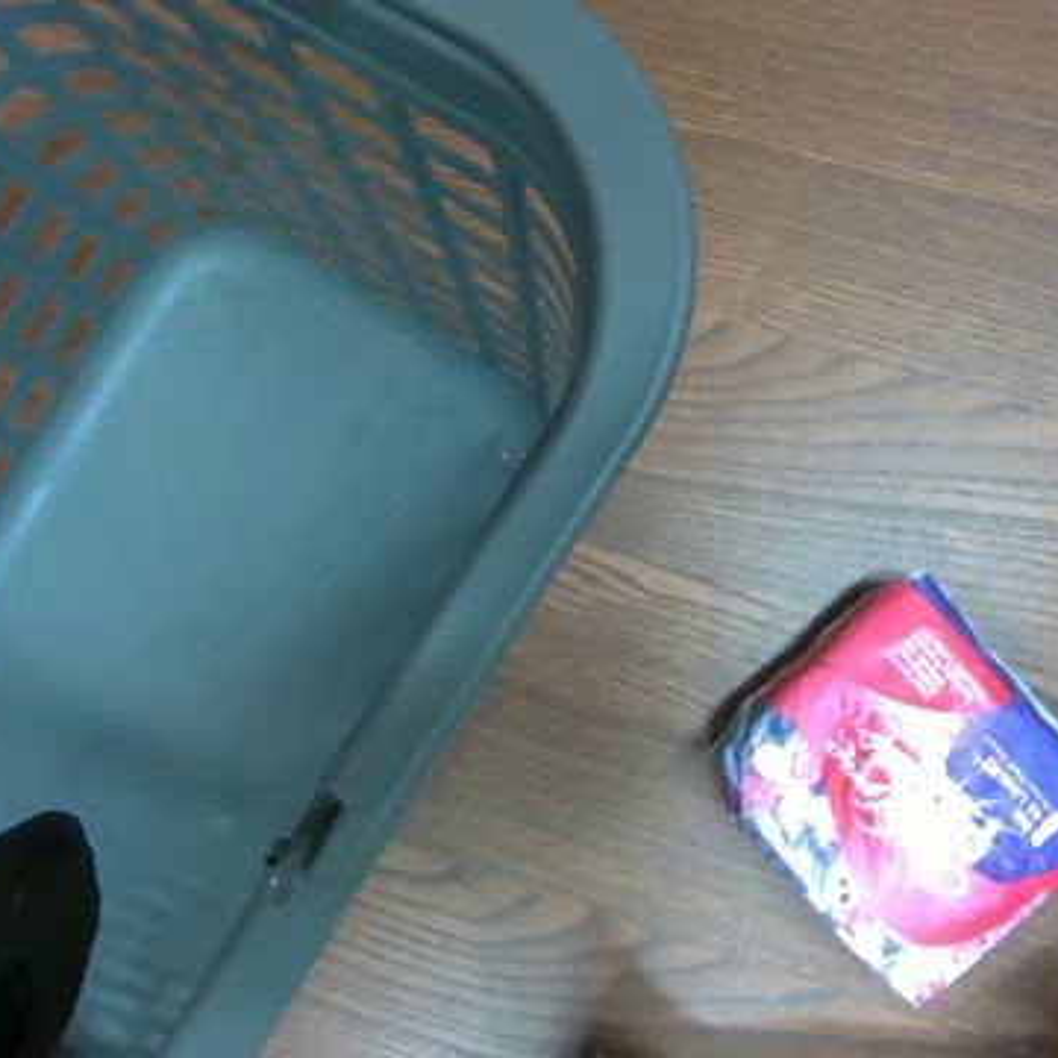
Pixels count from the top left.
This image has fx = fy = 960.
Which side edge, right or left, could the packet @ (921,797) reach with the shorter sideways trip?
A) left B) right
B) right
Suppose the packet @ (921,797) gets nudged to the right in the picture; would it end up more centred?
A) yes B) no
B) no
